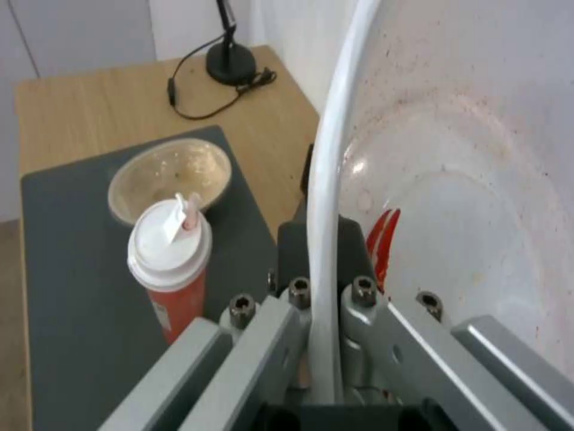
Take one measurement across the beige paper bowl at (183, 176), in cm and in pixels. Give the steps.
Physical size ≈ 21.5 cm
Endpoints: (108, 190), (231, 168)
Apparent size = √((231 - 108)² + (190 - 168)²) = 125 px
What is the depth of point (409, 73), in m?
0.163
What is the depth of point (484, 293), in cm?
18.4
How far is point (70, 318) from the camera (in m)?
0.446
